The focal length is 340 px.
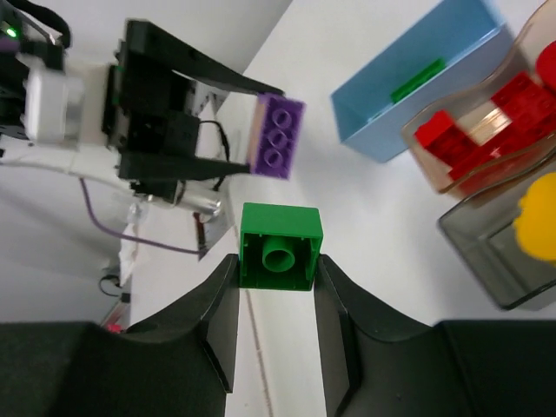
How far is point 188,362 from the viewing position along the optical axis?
0.062m

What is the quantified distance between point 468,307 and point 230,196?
0.471 m

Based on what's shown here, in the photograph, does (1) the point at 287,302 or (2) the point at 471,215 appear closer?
(2) the point at 471,215

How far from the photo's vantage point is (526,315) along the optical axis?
259 millimetres

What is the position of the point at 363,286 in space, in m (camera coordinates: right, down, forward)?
(0.088, 0.081, 0.379)

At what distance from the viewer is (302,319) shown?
43.7 cm

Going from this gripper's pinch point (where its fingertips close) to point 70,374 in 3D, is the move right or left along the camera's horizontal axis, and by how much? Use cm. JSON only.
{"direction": "left", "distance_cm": 1.8}

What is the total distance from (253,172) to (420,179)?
0.187 metres

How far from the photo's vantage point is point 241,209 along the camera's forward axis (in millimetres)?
619

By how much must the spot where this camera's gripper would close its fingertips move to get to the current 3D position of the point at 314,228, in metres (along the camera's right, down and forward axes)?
(0.015, -0.016, -0.015)

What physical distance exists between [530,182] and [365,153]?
15.8cm

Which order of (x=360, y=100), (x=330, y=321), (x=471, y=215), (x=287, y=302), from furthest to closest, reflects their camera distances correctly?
1. (x=287, y=302)
2. (x=360, y=100)
3. (x=471, y=215)
4. (x=330, y=321)

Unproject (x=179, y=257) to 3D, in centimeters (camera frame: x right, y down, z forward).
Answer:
(-23.6, 10.1, 76.9)

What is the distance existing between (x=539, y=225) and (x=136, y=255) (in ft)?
3.259

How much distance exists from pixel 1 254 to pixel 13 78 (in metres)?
1.298

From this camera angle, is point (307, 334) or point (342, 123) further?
point (307, 334)

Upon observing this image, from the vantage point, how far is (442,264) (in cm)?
31.8

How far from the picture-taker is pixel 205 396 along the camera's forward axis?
75mm

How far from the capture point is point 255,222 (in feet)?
0.442

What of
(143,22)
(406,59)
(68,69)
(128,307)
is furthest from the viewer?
(128,307)

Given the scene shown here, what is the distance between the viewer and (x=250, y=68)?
0.745m

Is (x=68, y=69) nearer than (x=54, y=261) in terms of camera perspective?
Yes

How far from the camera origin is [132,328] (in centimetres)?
7.3

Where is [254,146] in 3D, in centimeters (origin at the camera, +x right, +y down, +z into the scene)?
(-2.5, -5.4, 27.9)

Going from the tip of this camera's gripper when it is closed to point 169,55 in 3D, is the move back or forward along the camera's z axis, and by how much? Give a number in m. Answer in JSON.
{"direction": "forward", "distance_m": 0.097}

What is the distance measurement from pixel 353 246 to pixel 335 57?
30.0cm

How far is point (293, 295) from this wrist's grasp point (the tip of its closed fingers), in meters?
0.325
